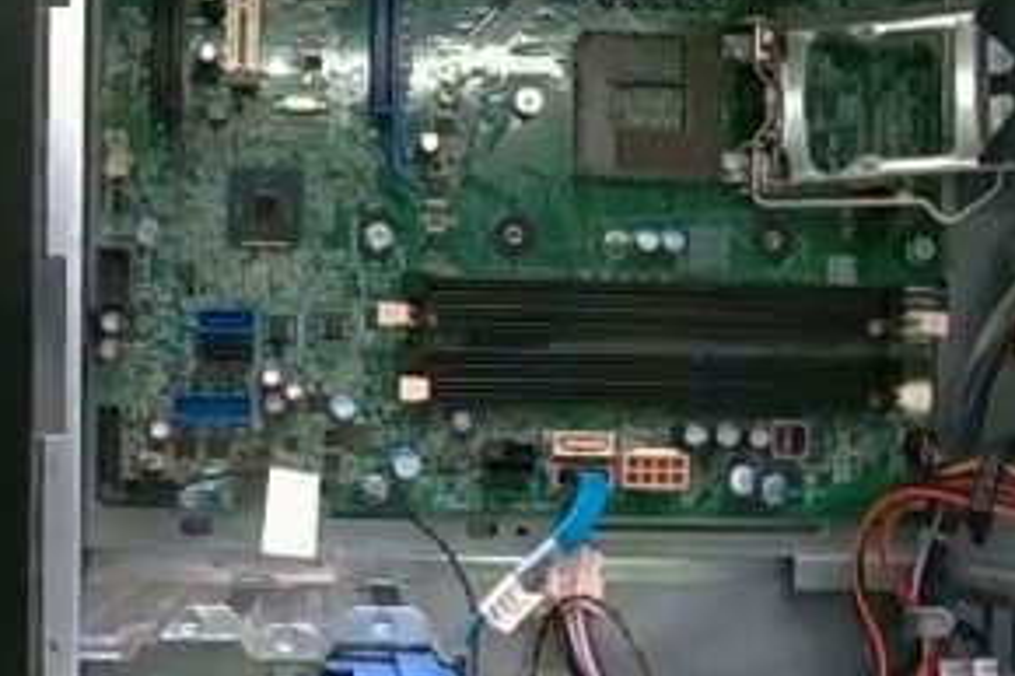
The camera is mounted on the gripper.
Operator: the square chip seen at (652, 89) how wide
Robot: 0.043 metres
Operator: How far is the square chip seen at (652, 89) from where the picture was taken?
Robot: 0.406 metres
